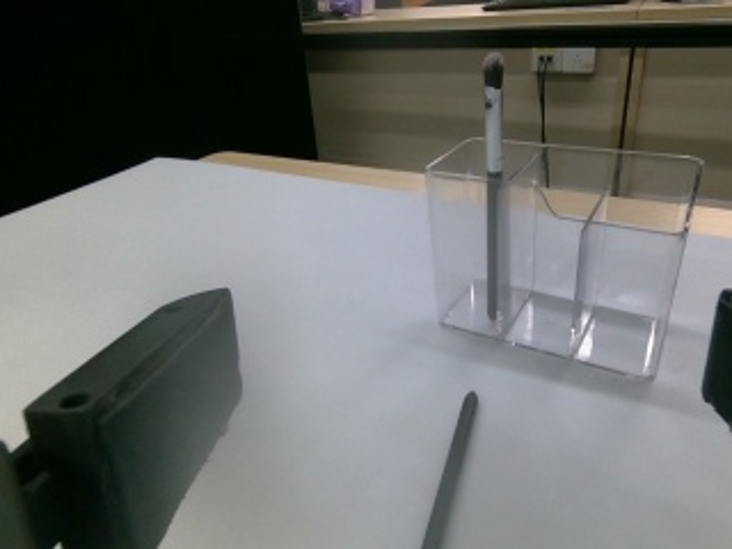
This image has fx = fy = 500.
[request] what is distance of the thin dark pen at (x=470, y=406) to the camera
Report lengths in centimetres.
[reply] 24.7 centimetres
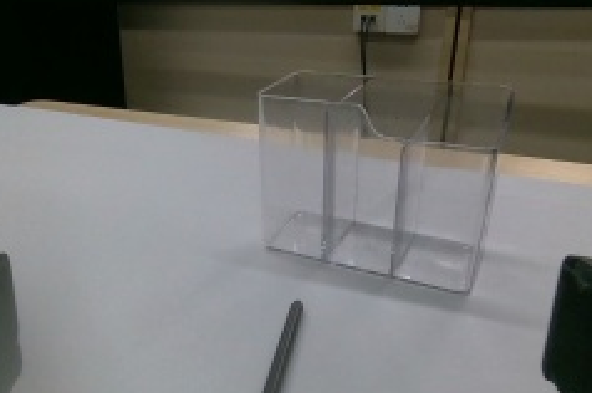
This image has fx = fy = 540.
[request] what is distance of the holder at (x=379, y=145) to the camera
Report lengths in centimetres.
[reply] 28.0 centimetres
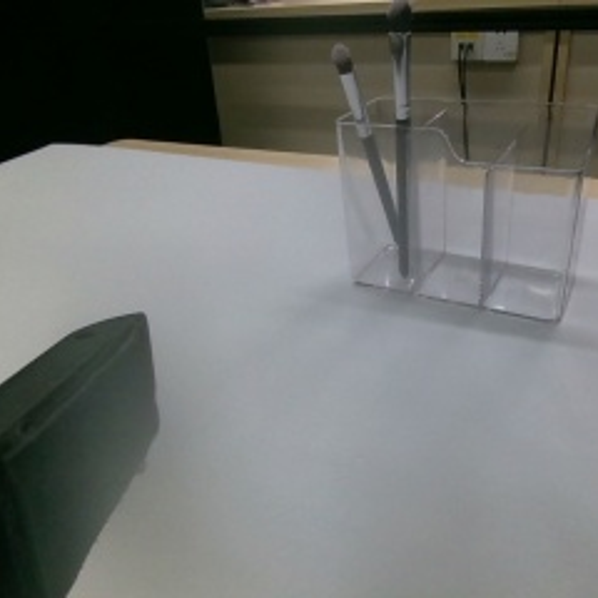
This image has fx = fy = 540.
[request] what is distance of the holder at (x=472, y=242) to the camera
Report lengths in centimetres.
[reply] 28.7 centimetres
